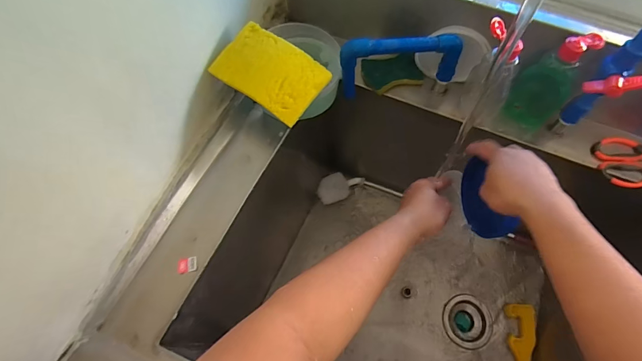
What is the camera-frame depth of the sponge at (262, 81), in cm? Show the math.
Edge pixels: (229, 43), (313, 100)
Real size parallel to the image plane ≈ 14.4 cm
Size in the image = √((313 − 229)² + (100 − 43)²) = 102 px
Focal length ≈ 340 px
Depth = focal length × real size / size in the image = 340 × 14.4 / 102 = 48.0 cm
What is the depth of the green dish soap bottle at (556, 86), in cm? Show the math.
Edge pixels: (596, 33), (526, 131)
Real size parallel to the image plane ≈ 18.2 cm
Size in the image = √((596 − 526)² + (131 − 33)²) = 120 px
Depth = focal length × real size / size in the image = 340 × 18.2 / 120 = 51.6 cm
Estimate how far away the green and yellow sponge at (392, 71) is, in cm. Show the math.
Edge pixels: (362, 81), (423, 73)
Real size parallel to the image plane ≈ 10.5 cm
Size in the image = √((423 − 362)² + (81 − 73)²) = 62 px
Depth = focal length × real size / size in the image = 340 × 10.5 / 62 = 57.6 cm
